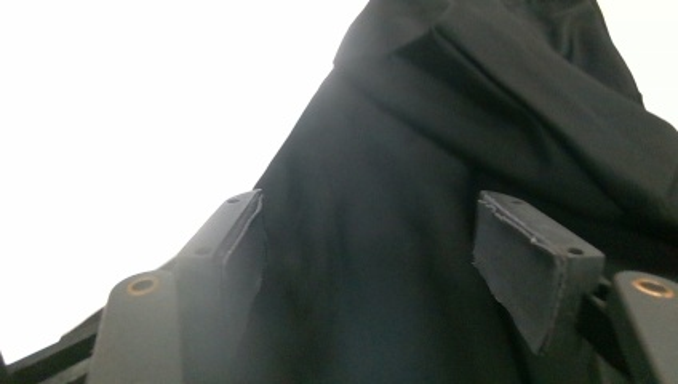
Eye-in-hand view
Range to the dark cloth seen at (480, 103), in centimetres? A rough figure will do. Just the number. 17
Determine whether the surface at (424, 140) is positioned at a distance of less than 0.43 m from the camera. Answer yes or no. yes
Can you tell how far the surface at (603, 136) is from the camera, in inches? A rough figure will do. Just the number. 6
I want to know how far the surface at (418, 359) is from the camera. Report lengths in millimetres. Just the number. 114
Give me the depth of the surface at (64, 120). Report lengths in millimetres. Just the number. 191
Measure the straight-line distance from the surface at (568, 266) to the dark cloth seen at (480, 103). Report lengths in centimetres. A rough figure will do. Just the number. 12
